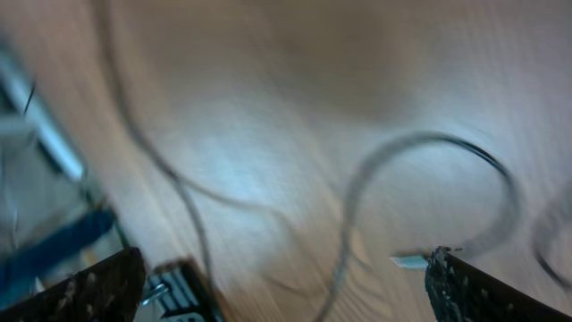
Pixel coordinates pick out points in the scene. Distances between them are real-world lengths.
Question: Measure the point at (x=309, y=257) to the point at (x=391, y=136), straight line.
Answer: 5.9 inches.

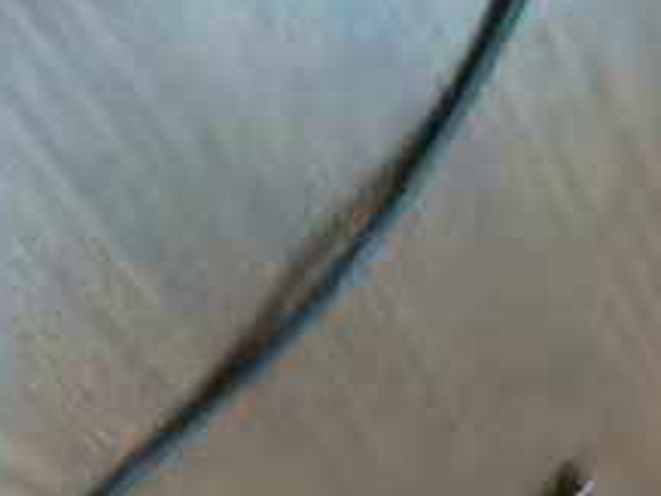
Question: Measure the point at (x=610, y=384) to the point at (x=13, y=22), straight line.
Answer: 6.8 inches.

